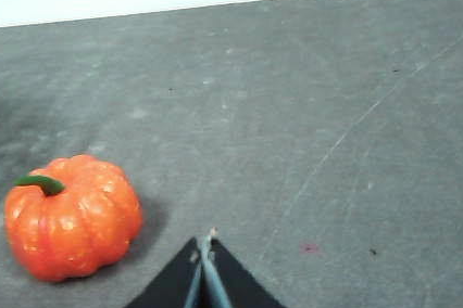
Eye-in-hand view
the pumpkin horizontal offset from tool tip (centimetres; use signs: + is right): -7.3
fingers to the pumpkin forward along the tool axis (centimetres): 13.0
